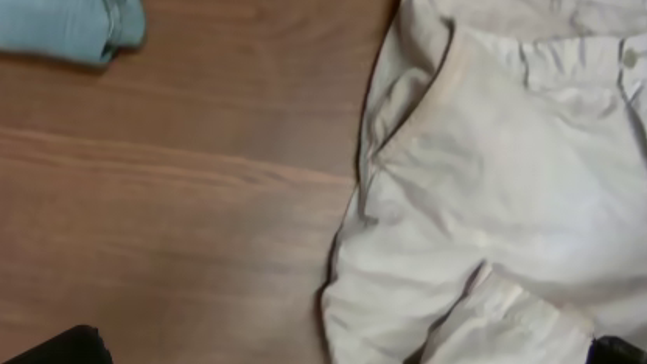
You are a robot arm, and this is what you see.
Q1. Range to the spot at pixel column 384, row 156?
A1. 34.8 centimeters

Q2. What depth does the camera see the spot at pixel column 195, row 310 at?
A2. 34.2 centimeters

Q3. What is the depth value of the spot at pixel column 213, row 193?
A3. 36.0 centimeters

Q4. Where along the depth axis is the spot at pixel column 542, row 128, counting from the camera?
A4. 34.6 centimeters

Q5. What is the depth value of the spot at pixel column 500, row 91?
A5. 33.9 centimeters

Q6. From where this photo was taken, how far away is the spot at pixel column 209, row 87?
A6. 37.7 centimeters

Q7. how far away is the spot at pixel column 400, row 87 from the camera in this shot
A7. 35.8 centimeters

